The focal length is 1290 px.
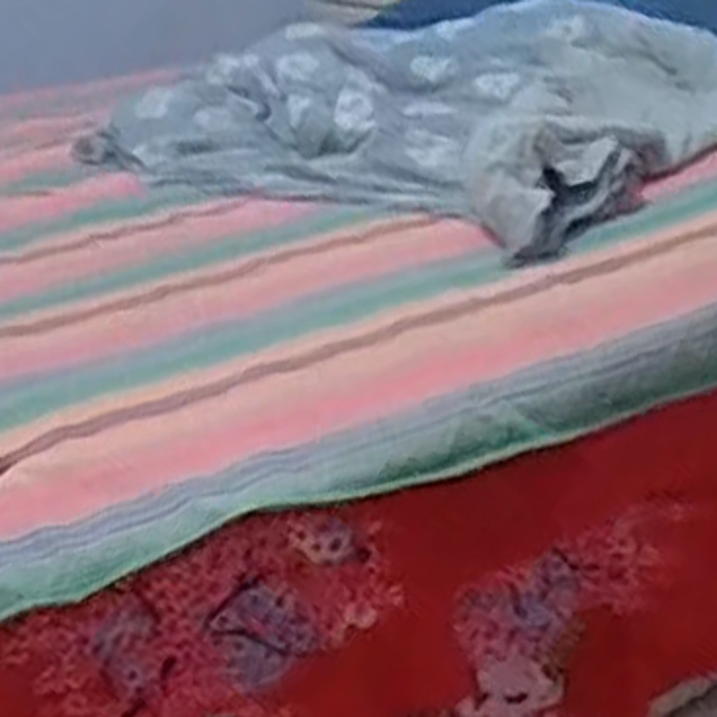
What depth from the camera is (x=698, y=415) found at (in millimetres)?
1273

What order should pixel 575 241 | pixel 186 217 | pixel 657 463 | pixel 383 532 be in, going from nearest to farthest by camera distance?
pixel 383 532, pixel 657 463, pixel 575 241, pixel 186 217

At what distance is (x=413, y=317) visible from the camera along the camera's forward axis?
4.076 ft

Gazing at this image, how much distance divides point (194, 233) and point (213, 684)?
0.672 m

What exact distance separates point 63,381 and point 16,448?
125 mm

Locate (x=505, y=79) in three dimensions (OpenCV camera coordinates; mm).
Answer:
(210, -400, 1851)

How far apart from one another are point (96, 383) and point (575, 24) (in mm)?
1149

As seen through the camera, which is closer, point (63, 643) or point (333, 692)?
point (63, 643)

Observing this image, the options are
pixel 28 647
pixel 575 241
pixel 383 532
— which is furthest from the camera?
pixel 575 241

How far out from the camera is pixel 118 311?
1333 millimetres

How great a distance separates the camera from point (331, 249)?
143.9 centimetres

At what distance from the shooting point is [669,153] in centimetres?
162.2

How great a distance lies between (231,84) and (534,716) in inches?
42.02

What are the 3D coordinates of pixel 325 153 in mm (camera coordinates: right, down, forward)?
(-44, -274, 1730)

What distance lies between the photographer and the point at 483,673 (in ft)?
3.874

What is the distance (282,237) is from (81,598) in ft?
2.169

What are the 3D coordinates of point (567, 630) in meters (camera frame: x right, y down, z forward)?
(0.201, 0.262, 1.239)

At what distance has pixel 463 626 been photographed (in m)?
1.155

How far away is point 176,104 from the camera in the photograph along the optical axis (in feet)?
6.228

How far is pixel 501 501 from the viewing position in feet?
3.764

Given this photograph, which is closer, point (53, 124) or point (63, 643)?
point (63, 643)

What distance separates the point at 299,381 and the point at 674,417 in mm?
379

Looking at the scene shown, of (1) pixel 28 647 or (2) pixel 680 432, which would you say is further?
(2) pixel 680 432
